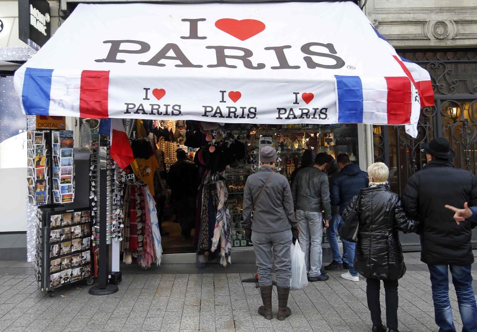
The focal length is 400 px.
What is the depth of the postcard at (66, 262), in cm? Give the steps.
Opposite edges: (65, 256), (65, 269)
True size ≈ 17.7 cm
Size in pixels = 269 − 256 = 13 px
Depth = focal length × true size / size in pixels = 400 × 17.7 / 13 = 544.6 cm
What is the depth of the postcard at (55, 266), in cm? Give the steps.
Opposite edges: (55, 259), (55, 272)
True size ≈ 16.5 cm
Size in pixels = 272 − 259 = 13 px
Depth = focal length × true size / size in pixels = 400 × 16.5 / 13 = 507.7 cm
